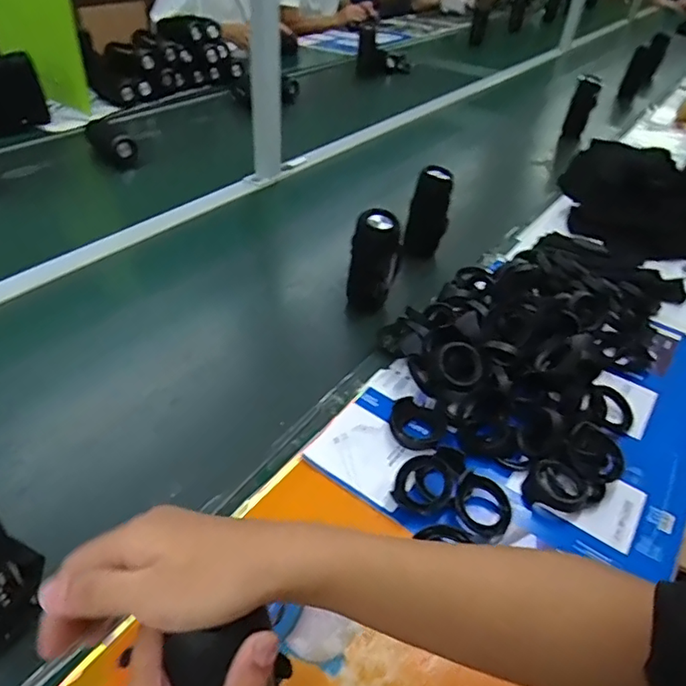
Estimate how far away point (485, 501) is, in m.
0.545
